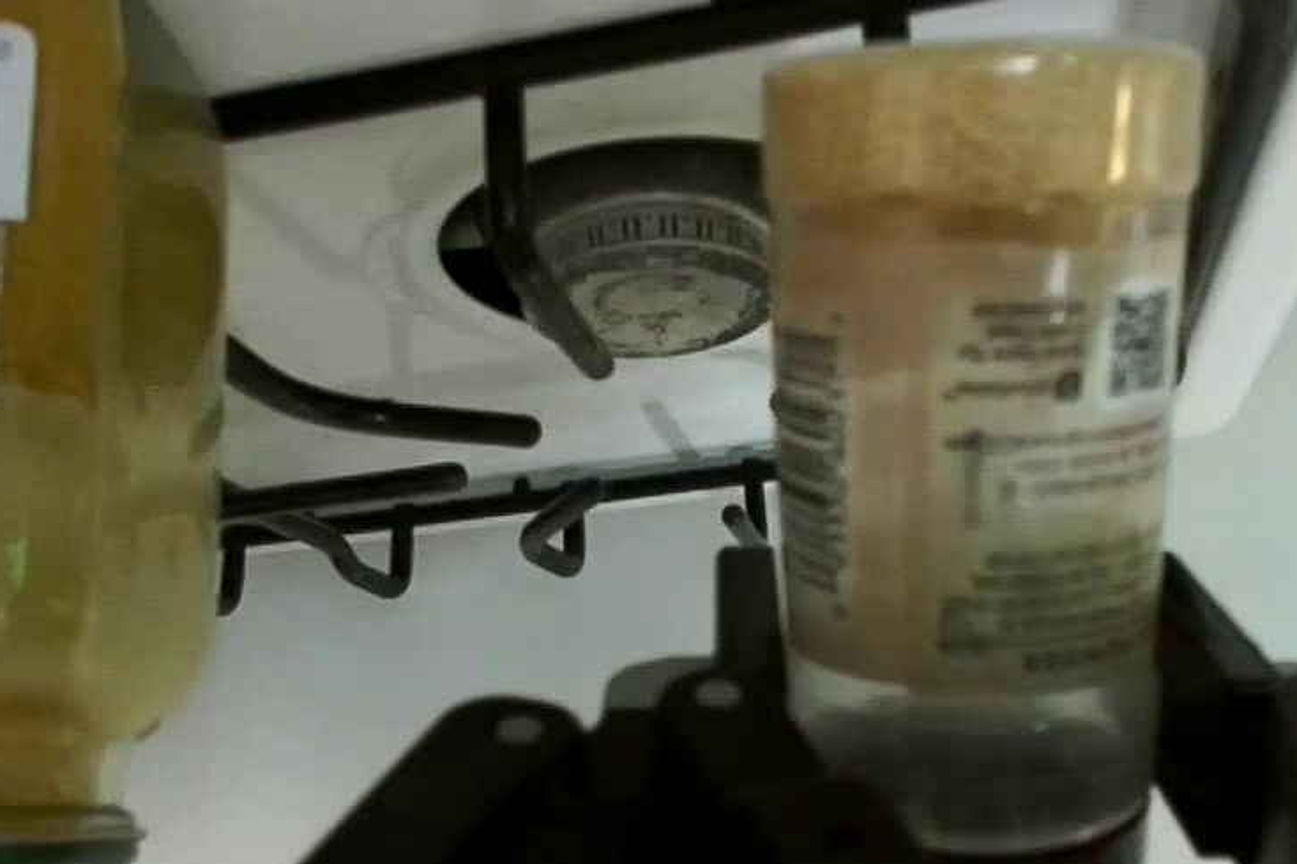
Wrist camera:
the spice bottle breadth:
0.04 meters
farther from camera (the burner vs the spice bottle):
The burner
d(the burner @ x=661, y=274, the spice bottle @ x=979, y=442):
0.17 meters
